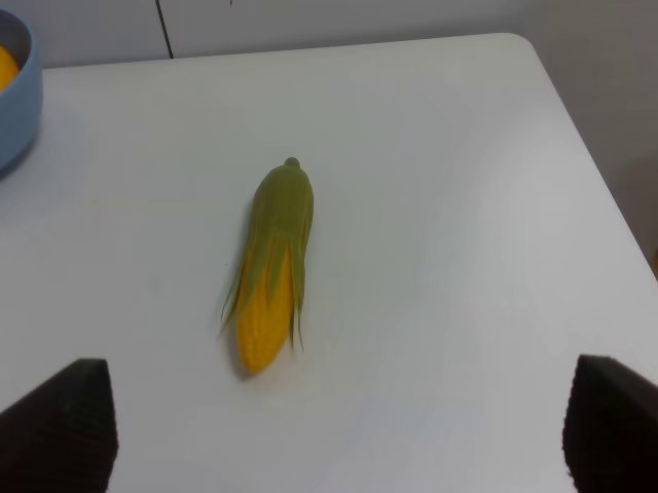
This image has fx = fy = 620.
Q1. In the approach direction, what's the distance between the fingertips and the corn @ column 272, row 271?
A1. Estimated 30.4 cm.

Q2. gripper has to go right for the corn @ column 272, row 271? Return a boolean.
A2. False

